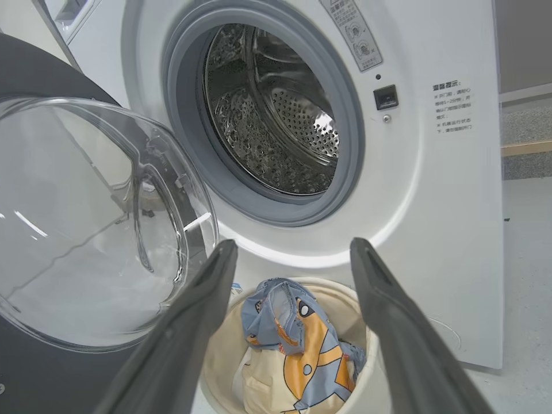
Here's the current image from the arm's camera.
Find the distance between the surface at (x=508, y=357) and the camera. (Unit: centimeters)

44.6 centimeters.

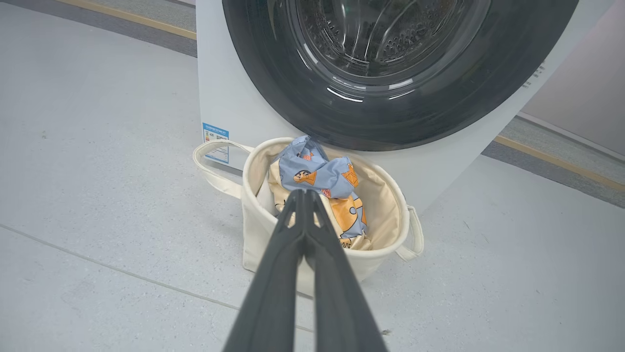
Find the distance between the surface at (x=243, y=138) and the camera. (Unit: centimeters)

58.9 centimeters.

